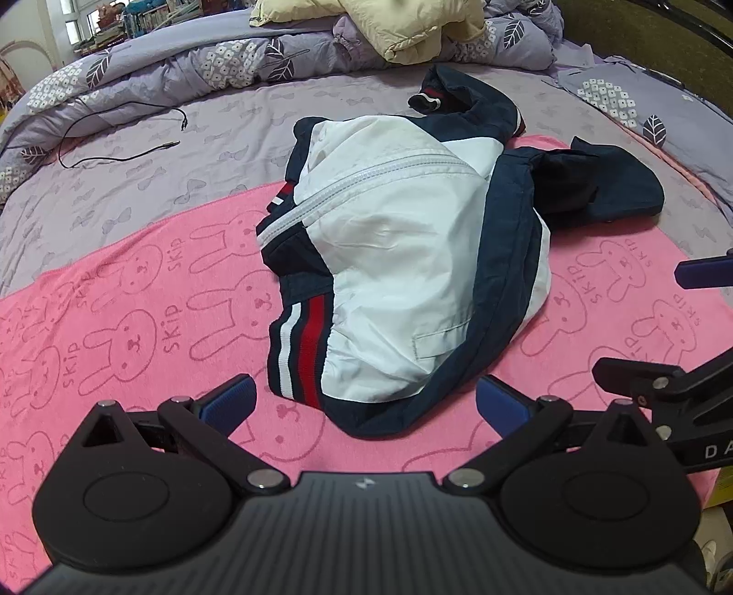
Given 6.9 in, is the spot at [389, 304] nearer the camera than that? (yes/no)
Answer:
no
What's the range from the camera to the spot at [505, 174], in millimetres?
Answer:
Maybe 271 mm.
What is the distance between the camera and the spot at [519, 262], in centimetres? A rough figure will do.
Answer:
Estimated at 23 cm.
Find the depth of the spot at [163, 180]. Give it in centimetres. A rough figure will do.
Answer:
Roughly 44 cm.
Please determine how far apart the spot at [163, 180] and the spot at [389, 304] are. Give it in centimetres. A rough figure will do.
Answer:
About 44 cm apart.
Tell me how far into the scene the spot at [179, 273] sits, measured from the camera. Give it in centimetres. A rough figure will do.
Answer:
Roughly 33 cm.
